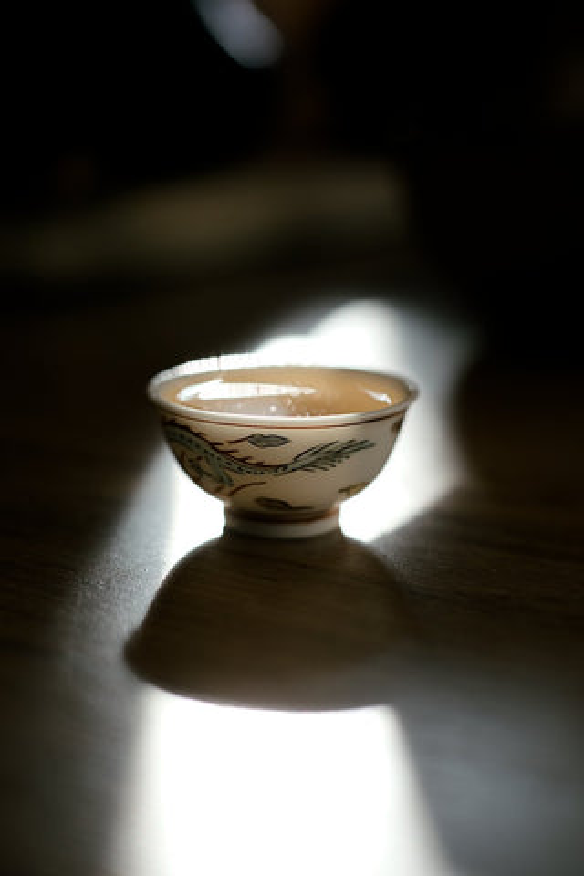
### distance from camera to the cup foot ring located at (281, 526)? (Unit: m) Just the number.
0.404

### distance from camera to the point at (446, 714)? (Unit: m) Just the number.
0.331

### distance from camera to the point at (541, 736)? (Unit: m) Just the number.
0.324

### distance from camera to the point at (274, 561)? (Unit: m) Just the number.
0.394

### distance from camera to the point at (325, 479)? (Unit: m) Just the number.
0.391

